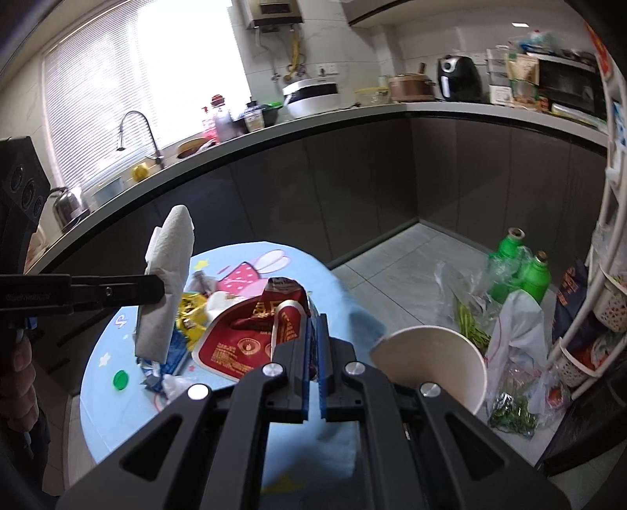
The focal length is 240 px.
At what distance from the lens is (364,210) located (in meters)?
1.28

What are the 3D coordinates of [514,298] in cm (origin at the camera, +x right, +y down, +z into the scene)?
(64.9, 12.2, 57.6)

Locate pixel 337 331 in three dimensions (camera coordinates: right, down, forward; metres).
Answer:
(0.028, 0.088, 0.294)

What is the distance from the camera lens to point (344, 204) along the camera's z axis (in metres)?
1.20

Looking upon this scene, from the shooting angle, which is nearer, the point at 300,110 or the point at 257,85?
the point at 300,110

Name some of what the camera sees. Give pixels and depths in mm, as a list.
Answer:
- crumpled red wrapper (243,334): 150 mm
- cluttered counter (353,114): 1001 mm

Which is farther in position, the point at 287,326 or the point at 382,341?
the point at 382,341

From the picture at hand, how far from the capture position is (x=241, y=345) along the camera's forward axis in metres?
0.14

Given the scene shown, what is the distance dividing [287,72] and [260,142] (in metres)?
0.85

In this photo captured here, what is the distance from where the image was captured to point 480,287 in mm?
787

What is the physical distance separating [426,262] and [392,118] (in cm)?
81.5

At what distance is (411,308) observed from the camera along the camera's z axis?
0.99 m

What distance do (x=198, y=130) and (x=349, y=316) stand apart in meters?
1.43

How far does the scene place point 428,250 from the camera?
128.3cm

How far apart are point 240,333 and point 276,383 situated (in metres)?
0.08

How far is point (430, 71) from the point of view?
4.142 feet

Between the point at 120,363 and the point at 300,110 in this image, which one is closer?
the point at 120,363

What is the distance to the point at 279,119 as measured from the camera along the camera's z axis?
1.23 meters
